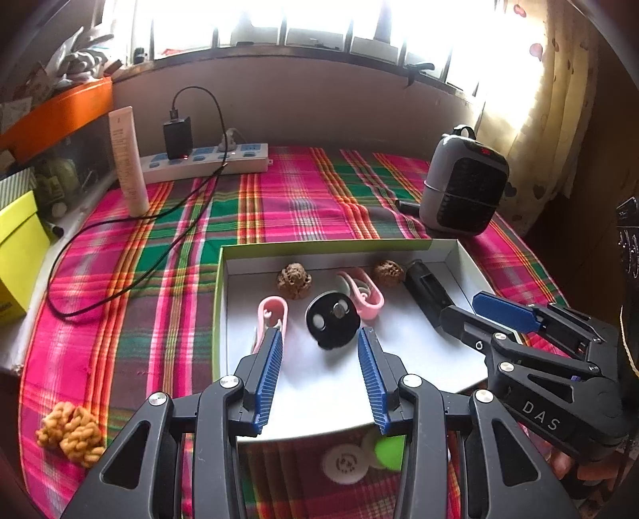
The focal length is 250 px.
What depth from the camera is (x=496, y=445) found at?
1.65 inches

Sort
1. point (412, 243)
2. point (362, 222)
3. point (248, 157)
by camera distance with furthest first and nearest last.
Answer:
point (248, 157) → point (362, 222) → point (412, 243)

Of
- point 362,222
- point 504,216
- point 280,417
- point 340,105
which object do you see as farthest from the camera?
point 504,216

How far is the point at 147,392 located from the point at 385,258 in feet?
0.78

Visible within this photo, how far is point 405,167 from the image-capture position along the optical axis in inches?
18.22

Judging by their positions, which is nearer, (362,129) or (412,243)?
(412,243)

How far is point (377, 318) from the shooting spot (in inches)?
7.93

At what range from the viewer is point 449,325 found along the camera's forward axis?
0.14 metres

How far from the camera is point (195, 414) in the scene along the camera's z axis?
2.53 inches

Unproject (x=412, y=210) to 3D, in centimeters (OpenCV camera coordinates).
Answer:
(13.1, -8.5, 32.2)

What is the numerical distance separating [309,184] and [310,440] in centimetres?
31.8

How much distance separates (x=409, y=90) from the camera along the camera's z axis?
0.44m

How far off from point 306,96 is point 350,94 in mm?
98

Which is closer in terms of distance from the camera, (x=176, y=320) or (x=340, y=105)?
(x=176, y=320)

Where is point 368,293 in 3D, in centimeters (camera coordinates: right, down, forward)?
(4.0, 1.8, 20.2)

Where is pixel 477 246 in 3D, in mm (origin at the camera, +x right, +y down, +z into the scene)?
(229, -35, 302)

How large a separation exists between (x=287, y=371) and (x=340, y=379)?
3.7cm

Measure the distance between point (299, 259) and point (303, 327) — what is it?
0.199ft

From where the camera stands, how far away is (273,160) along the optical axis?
395 millimetres

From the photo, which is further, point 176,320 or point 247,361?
point 176,320

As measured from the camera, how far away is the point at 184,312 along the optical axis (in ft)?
0.60

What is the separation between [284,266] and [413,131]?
53.7 centimetres

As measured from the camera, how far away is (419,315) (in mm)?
209
